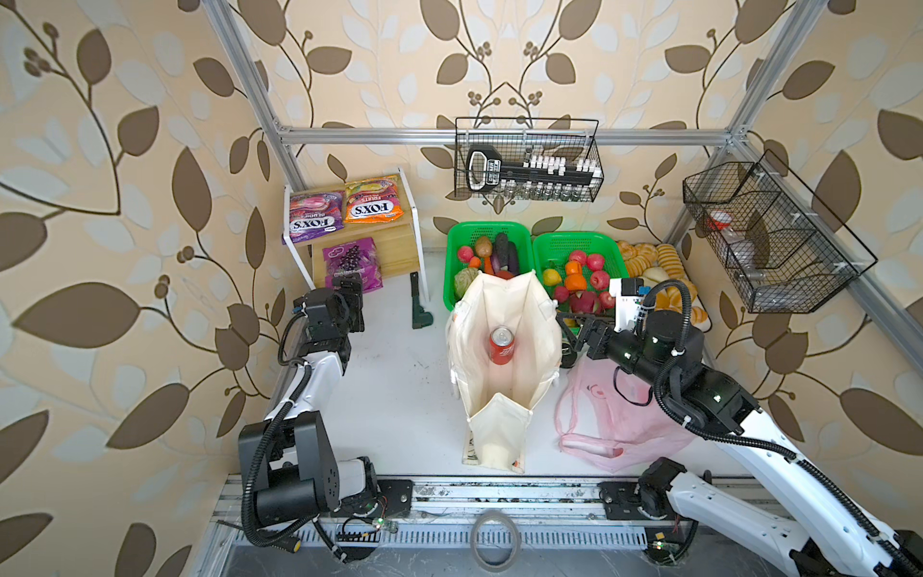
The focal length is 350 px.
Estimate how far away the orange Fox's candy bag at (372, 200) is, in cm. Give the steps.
Edges: (345, 204), (398, 197)
Real span ≈ 12.4 cm
Span in pixels = √((398 - 345)² + (204 - 197)²) = 53 px
Depth = focal length × real span / span in pixels = 350 × 12.4 / 53 = 81.9 cm
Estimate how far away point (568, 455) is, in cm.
77.8
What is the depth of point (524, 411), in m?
0.590
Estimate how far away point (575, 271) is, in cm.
110.2
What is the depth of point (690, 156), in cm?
100.2
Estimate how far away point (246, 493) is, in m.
0.374
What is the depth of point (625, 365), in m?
0.560
